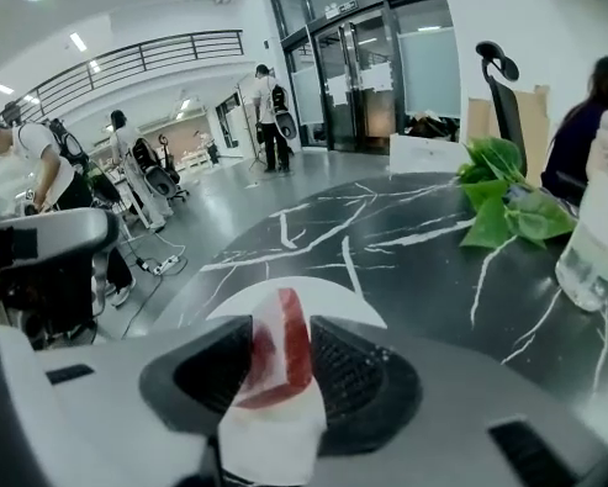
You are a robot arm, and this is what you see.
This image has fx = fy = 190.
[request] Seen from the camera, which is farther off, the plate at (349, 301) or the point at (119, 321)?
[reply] The point at (119, 321)
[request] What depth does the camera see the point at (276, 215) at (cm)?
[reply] 31.5 centimeters
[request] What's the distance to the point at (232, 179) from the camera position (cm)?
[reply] 331.1 centimeters
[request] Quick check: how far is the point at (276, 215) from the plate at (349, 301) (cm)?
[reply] 20.5 centimeters
